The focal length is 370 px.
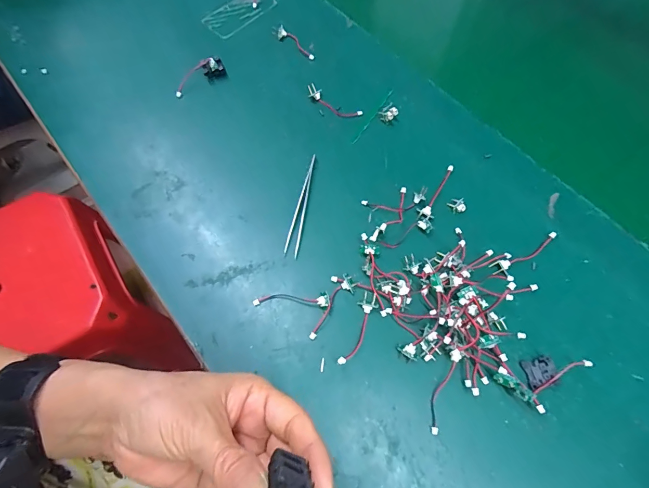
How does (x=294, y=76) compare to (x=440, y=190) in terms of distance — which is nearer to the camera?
(x=440, y=190)

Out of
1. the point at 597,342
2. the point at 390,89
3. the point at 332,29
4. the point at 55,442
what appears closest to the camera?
the point at 55,442

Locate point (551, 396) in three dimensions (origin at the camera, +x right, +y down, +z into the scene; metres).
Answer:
(0.166, 0.111, 0.270)

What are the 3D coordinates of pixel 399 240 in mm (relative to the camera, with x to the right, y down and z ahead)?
(65, -3, 321)

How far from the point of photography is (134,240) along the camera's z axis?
32.0cm

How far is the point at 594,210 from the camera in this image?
341mm

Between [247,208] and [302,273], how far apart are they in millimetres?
80

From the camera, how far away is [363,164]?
360 mm

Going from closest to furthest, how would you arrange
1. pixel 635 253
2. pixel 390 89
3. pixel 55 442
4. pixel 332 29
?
pixel 55 442, pixel 635 253, pixel 390 89, pixel 332 29

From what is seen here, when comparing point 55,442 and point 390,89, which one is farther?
point 390,89

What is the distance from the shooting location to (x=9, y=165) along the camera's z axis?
4.283ft

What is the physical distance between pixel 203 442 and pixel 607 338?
30.4 centimetres

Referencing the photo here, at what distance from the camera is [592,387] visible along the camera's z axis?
0.275 meters

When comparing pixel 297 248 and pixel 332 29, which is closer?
pixel 297 248

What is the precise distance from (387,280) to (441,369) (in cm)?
7.7

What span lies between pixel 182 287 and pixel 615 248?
0.376 metres

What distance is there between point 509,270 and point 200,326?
0.257 metres

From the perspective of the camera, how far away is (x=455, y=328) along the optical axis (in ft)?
0.891

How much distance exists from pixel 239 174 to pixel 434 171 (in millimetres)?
185

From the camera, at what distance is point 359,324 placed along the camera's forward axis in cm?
28.9

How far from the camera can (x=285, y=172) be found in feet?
1.121

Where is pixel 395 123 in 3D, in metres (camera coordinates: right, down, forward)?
(0.073, -0.125, 0.380)

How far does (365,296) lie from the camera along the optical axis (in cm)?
29.6
